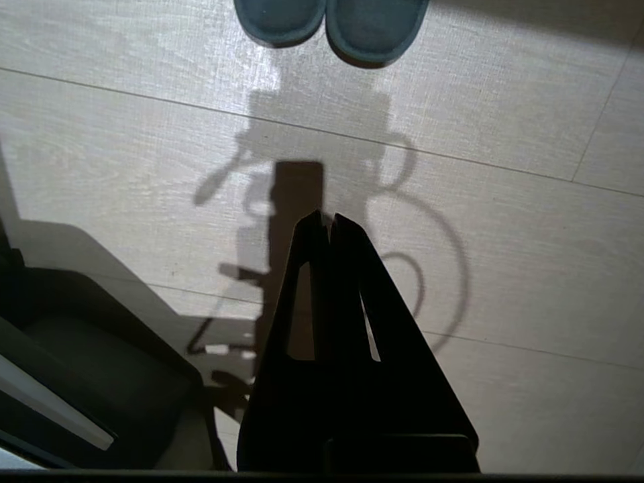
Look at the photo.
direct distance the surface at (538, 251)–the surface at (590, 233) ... 54 mm
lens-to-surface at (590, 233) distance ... 462 mm
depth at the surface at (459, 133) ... 418 mm
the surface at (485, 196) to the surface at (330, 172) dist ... 157 mm
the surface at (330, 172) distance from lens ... 425 mm
